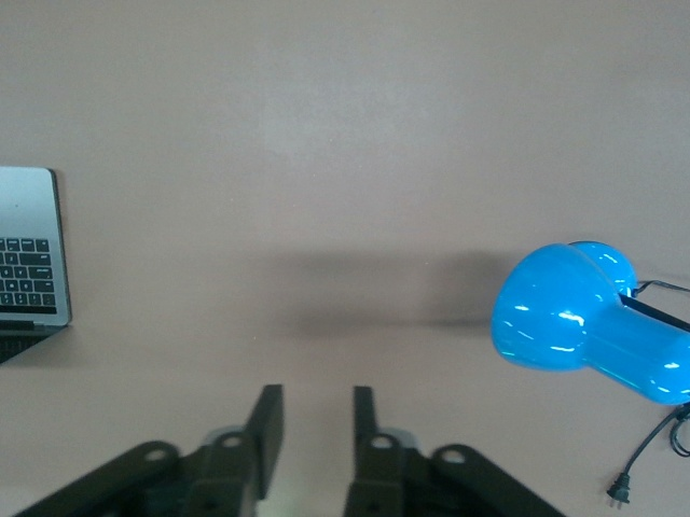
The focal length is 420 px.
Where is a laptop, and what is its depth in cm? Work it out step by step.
Location: (35, 295)
Endpoints: (35, 168), (35, 344)
Span in the image = 344 - 168 = 176 px
Actual span: about 22.3 cm
Distance = focal length * actual span / span in the image = 420 * 22.3 / 176 = 53.2 cm
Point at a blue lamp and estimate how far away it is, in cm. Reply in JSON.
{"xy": [566, 311], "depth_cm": 32.2}
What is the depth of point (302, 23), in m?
0.50
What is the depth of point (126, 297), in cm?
56.6
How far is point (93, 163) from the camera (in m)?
0.53
